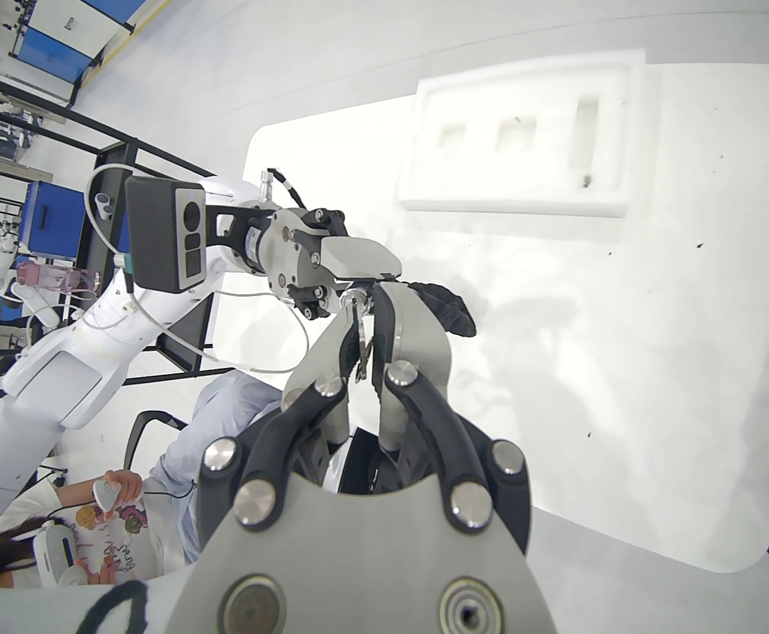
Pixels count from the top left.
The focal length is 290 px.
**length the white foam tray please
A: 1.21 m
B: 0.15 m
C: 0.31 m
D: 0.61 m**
C

